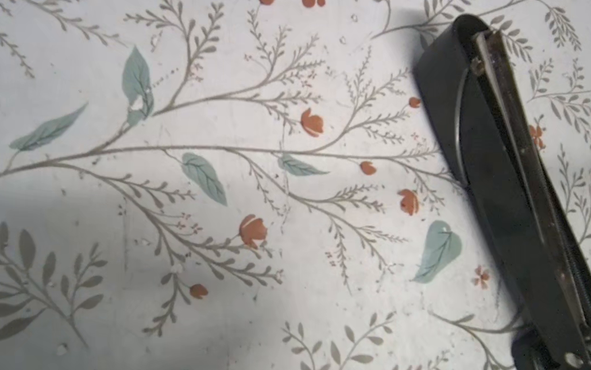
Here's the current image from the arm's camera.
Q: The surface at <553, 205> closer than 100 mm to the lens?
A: No.
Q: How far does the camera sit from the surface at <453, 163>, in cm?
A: About 20 cm from the camera.
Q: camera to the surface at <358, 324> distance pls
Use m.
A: Depth: 0.16 m.
